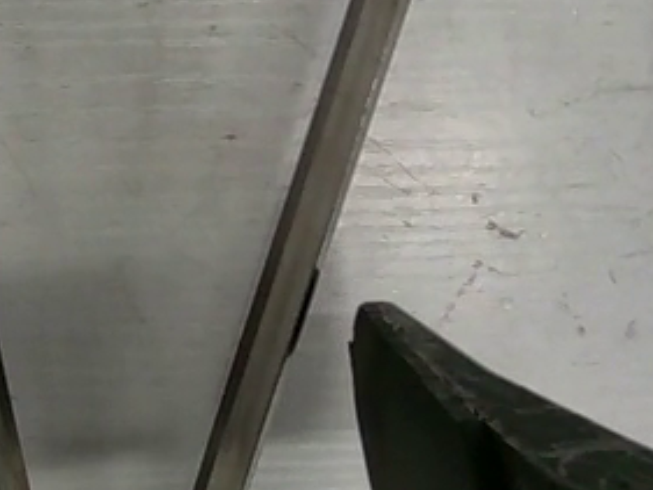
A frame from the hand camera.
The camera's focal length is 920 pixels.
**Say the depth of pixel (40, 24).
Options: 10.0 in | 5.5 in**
5.5 in

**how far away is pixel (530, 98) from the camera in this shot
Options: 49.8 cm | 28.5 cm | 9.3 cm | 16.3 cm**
16.3 cm

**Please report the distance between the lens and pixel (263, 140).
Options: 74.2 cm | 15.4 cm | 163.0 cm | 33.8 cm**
15.4 cm

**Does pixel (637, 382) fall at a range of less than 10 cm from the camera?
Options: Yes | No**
No

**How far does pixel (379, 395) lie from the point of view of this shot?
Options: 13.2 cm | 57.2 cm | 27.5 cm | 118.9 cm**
13.2 cm

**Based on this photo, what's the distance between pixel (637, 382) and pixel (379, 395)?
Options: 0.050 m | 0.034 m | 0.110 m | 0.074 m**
0.074 m

